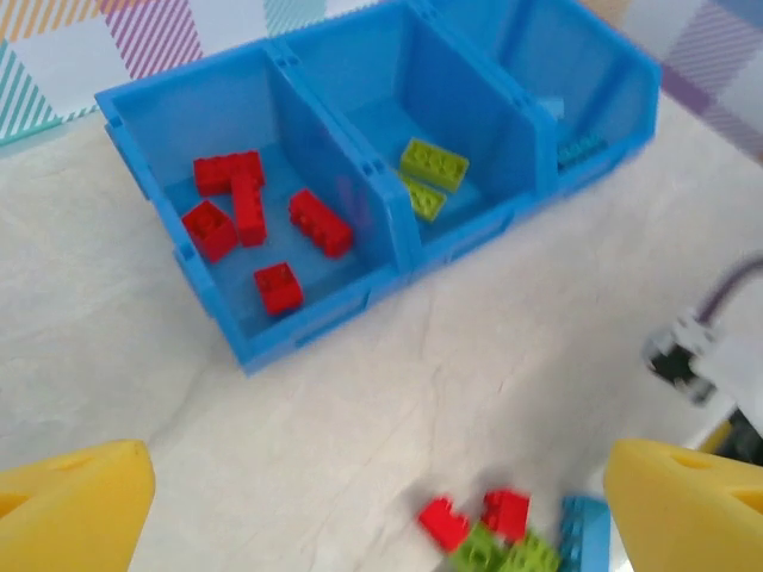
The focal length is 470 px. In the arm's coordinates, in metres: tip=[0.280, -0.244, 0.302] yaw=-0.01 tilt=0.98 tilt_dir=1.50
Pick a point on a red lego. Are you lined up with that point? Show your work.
Red lego: pixel (210, 227)
Where the gripper would land if lowered vertically: (341, 531)
Error right in the image ≈ -0.118 m
Error up in the image ≈ 0.228 m
Image right, in the arm's axes = (cos(yaw), sin(yaw)) = (cos(-0.01), sin(-0.01)) = (1.000, -0.010)
Image up, in the arm's axes = (-sin(yaw), cos(yaw)) = (0.010, 1.000)
Move = error right × image right + error up × image up = -0.118 × (1.000, -0.010) + 0.228 × (0.010, 1.000) = (-0.116, 0.229) m
New position = tip + move = (0.280, -0.244) + (-0.116, 0.229) = (0.164, -0.015) m
Distance to move = √((-0.116)² + 0.229²) = 0.257 m
Lined up (within 0.02 m)? 0.257 ≥ 0.02, so no
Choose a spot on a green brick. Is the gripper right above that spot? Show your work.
Green brick: pixel (435, 166)
Where the gripper would land if lowered vertically: (341, 531)
Error right in the image ≈ 0.085 m
Error up in the image ≈ 0.327 m
Image right, in the arm's axes = (cos(yaw), sin(yaw)) = (cos(-0.01), sin(-0.01)) = (1.000, -0.010)
Image up, in the arm's axes = (-sin(yaw), cos(yaw)) = (0.010, 1.000)
Move = error right × image right + error up × image up = 0.085 × (1.000, -0.010) + 0.327 × (0.010, 1.000) = (0.088, 0.326) m
New position = tip + move = (0.280, -0.244) + (0.088, 0.326) = (0.368, 0.082) m
Distance to move = √(0.088² + 0.326²) = 0.338 m
Lined up (within 0.02 m)? 0.338 ≥ 0.02, so no
